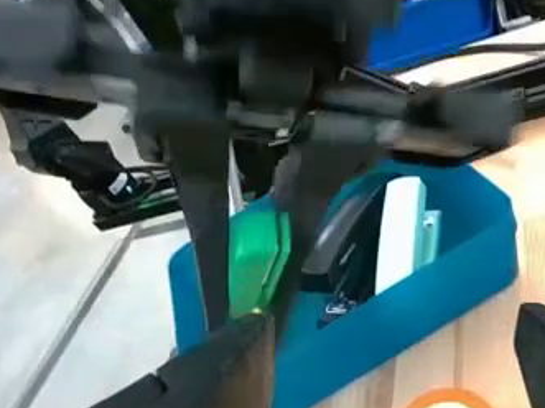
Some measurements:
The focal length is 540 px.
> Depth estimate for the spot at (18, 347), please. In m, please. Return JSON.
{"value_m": 2.380}
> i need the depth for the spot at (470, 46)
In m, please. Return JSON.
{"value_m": 0.632}
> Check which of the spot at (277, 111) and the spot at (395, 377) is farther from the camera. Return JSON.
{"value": "spot at (395, 377)"}
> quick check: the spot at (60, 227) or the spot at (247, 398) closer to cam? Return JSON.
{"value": "spot at (247, 398)"}
